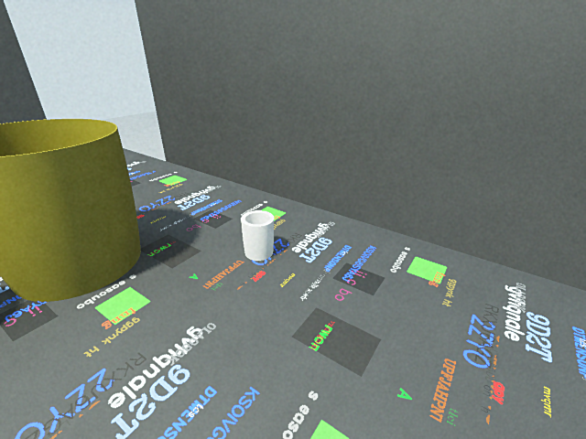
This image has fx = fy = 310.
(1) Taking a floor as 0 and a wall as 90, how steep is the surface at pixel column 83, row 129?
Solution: 90 deg.
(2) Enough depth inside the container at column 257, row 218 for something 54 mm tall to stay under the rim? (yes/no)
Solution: No.
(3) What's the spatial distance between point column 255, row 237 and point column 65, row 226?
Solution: 153 mm.
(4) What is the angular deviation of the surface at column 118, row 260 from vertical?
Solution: 7 deg.
